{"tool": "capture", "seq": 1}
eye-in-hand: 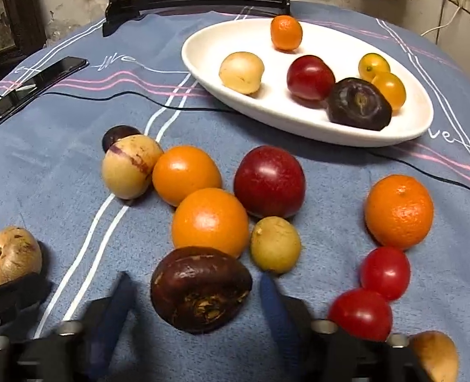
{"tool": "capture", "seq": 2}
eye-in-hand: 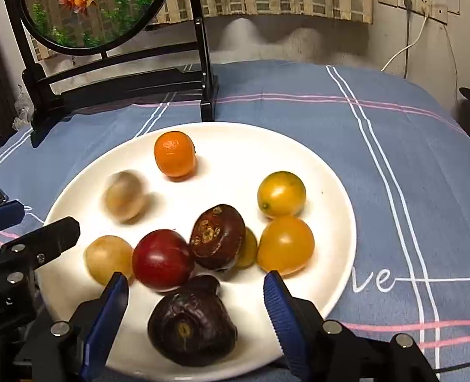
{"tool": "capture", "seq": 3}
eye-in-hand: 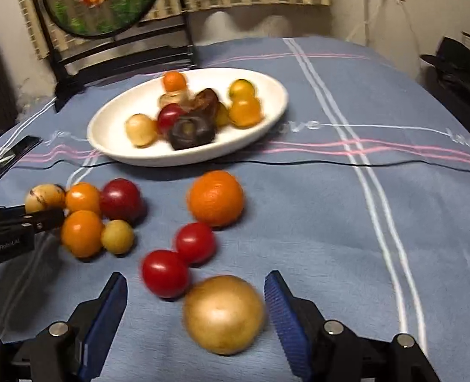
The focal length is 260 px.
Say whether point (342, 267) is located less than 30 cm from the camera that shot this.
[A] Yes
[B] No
A
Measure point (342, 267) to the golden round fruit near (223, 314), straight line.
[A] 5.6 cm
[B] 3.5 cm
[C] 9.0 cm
C
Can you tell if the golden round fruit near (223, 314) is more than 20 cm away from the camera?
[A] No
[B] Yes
A
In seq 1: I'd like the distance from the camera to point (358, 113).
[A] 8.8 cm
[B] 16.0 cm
B
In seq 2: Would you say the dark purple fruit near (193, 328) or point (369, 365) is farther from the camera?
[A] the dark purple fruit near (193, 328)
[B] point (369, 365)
A
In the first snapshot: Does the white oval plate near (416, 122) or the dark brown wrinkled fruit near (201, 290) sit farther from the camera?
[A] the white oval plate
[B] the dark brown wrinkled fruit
A
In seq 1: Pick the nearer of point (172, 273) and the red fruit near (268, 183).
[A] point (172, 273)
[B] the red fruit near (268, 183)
A
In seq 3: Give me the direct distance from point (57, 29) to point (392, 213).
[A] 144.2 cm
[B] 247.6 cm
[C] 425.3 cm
A
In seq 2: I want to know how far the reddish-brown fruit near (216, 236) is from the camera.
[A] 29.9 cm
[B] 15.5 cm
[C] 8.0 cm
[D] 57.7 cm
B
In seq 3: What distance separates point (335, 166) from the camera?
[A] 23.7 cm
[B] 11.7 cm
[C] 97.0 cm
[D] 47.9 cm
A
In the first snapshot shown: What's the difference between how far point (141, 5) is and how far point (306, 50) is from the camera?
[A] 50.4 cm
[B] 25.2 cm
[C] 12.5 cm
C
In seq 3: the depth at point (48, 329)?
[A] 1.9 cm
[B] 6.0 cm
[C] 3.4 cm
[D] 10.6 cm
B
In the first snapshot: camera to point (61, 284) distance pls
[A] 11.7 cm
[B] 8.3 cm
A
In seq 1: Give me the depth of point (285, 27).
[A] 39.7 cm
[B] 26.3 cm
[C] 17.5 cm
B
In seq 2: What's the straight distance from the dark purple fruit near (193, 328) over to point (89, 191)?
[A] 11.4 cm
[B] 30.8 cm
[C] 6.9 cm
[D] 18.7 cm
D
